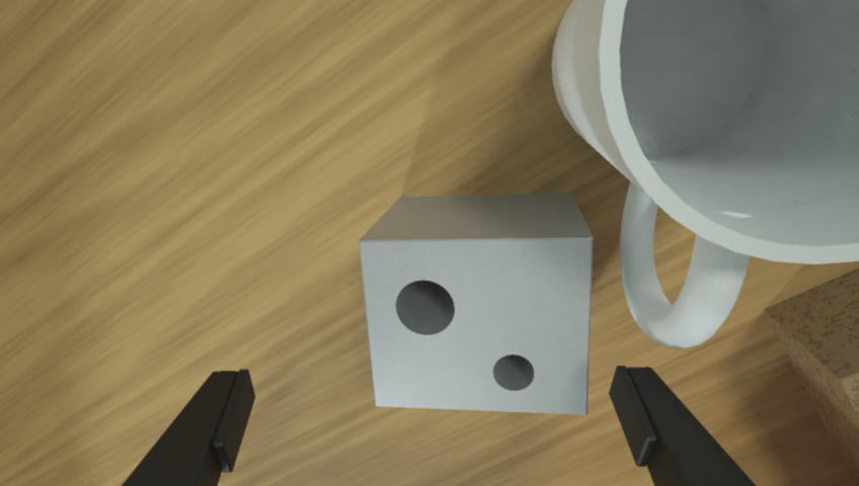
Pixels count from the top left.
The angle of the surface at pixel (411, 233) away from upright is 0°.
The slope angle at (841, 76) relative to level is 90°.
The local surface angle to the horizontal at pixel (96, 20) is 0°.
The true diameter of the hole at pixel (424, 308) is 0.7 in.
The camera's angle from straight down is 19°.
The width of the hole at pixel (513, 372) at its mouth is 0.5 in.
